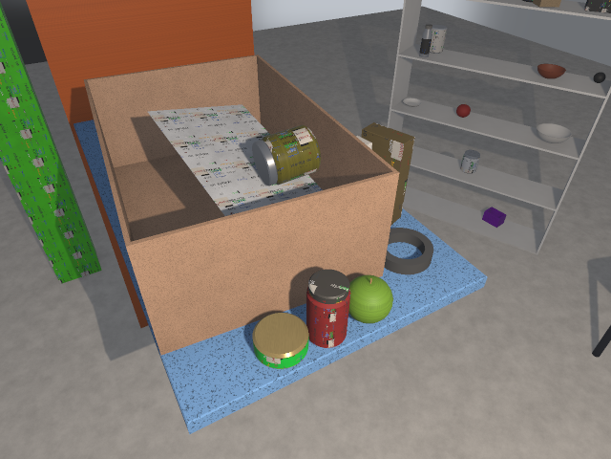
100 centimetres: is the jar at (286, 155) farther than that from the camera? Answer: No
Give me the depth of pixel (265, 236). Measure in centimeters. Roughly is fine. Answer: It's 64 centimetres away.
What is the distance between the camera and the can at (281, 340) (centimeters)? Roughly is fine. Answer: 66 centimetres.
